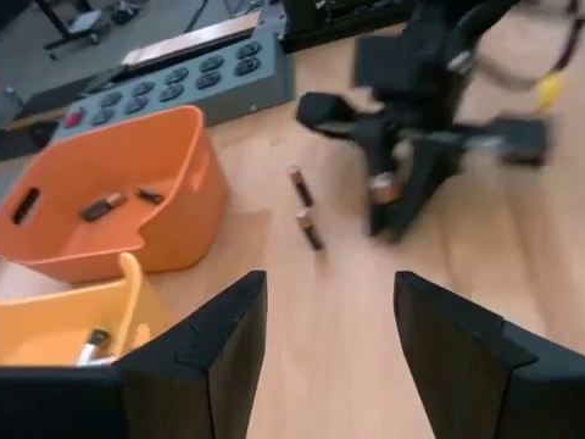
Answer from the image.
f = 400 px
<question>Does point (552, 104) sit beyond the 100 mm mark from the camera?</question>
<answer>Yes</answer>
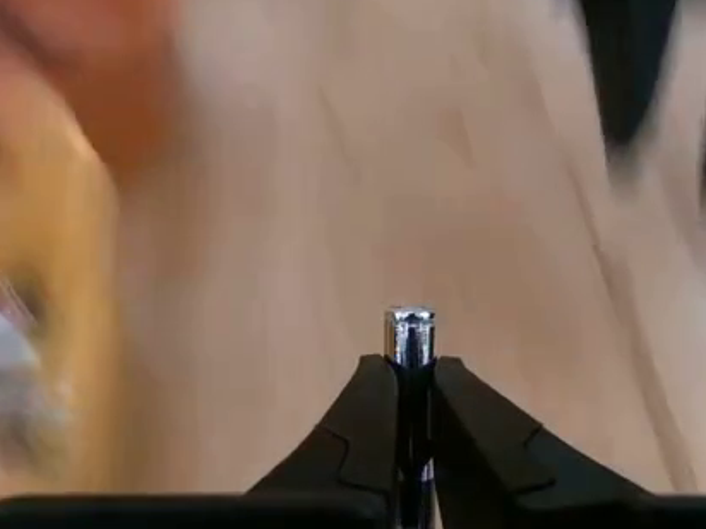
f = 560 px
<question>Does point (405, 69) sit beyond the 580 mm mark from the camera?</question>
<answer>No</answer>
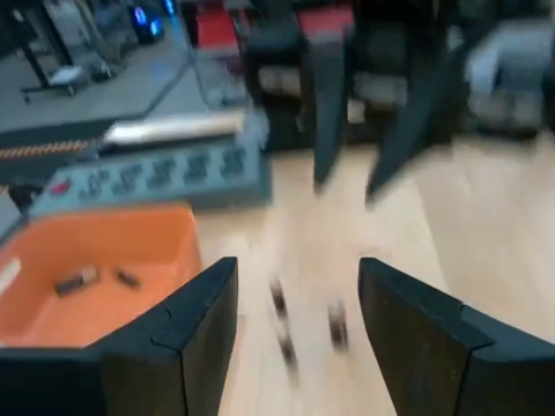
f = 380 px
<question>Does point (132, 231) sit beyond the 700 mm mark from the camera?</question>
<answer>No</answer>
